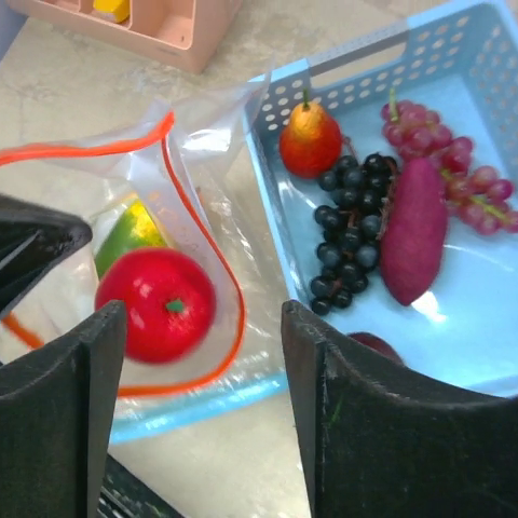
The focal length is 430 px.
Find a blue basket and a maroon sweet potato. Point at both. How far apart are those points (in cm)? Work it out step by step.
Blue basket: at (472, 335), depth ≈ 34.0 cm
Maroon sweet potato: at (413, 234), depth ≈ 32.1 cm
Gap in the image plane ≈ 9.8 cm
Depth gap = 34.0 - 32.1 = 1.9 cm
Distance = √(gap in the image plane² + depth gap²) = √(9.8² + 1.9²) = 10.0 cm
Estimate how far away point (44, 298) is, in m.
0.47
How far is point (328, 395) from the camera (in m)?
0.09
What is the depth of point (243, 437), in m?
0.38
